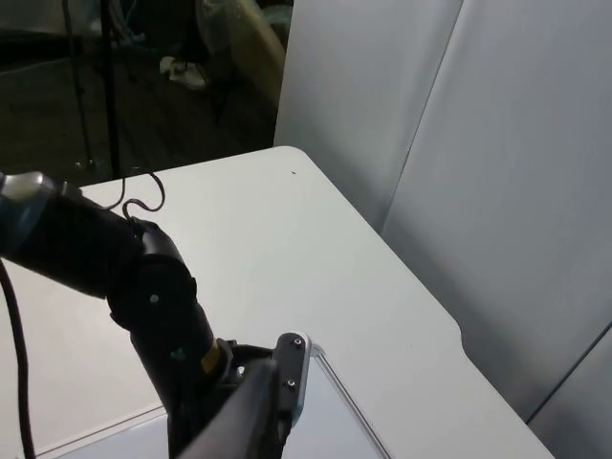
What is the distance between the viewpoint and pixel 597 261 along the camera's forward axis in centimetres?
69.3

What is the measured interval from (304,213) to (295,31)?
1.244 feet

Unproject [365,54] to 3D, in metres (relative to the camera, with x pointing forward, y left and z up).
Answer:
(0.962, -0.100, 0.316)

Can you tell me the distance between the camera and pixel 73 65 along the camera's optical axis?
7.362ft

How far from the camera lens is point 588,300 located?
2.348 ft

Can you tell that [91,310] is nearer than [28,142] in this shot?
Yes

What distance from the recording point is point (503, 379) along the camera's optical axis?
34.58 inches

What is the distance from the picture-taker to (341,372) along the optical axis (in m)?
0.779

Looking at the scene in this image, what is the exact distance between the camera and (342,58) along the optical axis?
1020 mm

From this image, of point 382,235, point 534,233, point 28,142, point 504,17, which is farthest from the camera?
point 28,142

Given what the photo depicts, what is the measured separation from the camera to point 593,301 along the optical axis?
71.1 cm

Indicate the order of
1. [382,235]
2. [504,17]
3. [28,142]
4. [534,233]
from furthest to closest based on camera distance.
[28,142] → [382,235] → [534,233] → [504,17]

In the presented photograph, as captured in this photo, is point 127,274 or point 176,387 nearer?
point 127,274

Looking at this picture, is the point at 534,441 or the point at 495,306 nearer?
the point at 534,441

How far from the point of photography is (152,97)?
269.5 cm

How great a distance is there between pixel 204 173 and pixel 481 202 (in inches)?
18.76

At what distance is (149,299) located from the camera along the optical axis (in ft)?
1.198

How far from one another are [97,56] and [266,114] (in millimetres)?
862

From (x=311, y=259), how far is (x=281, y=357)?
1.519 feet

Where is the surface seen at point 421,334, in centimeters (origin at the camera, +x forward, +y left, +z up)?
(85.7, -17.1, -12.9)

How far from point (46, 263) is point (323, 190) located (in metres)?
0.763

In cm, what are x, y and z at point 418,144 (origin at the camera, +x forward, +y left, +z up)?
(91.4, -17.7, 15.9)

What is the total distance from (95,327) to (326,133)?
0.592m
